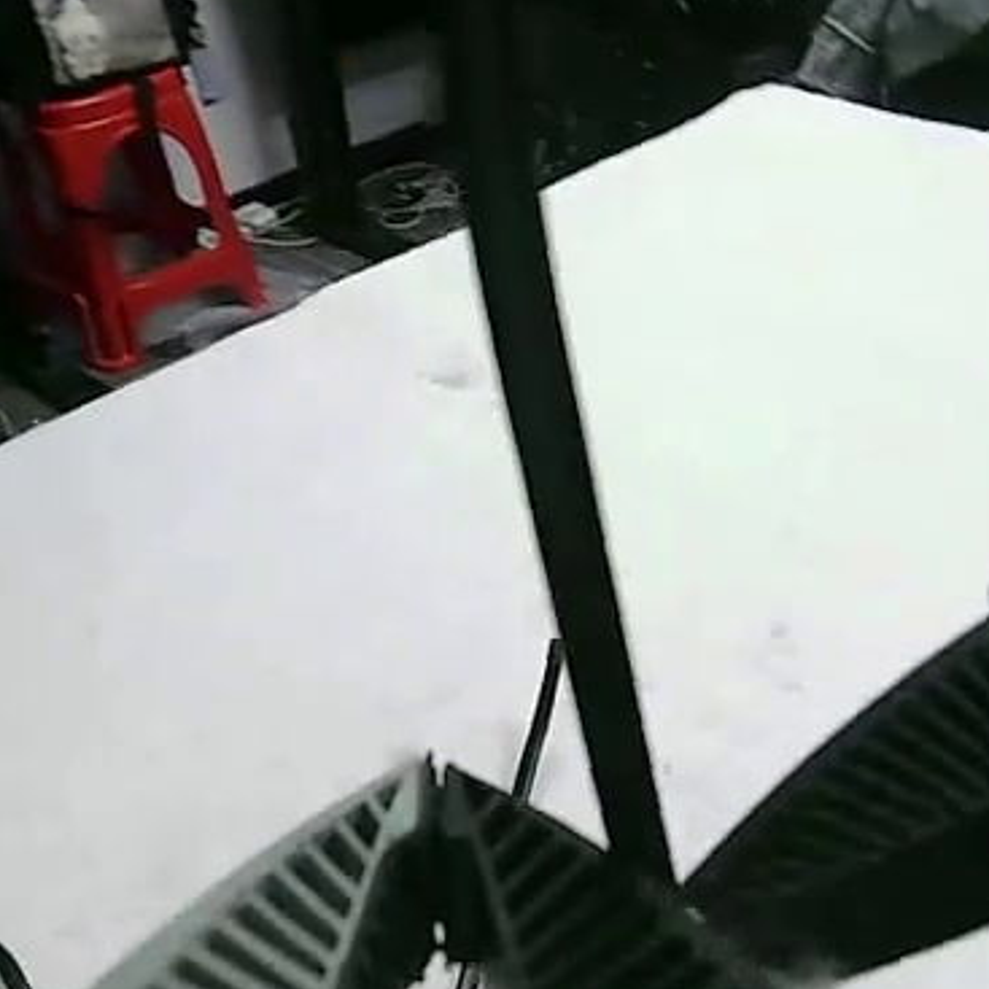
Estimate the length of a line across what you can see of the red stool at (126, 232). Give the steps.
Actual span ≈ 28.0 cm
Endpoints: (76, 98), (154, 307)
Span in the image = √((154 − 76)² + (307 − 98)²) = 223 px
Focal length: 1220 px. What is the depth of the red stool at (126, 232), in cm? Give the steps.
Distance = focal length × actual span / span in the image = 1220 × 28.0 / 223 = 153.2 cm
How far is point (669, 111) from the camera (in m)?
1.734
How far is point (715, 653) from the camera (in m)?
0.356
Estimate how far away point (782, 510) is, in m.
0.398
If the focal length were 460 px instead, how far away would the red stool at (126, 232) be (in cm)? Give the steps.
Distance = focal length × actual span / span in the image = 460 × 28.0 / 223 = 57.8 cm
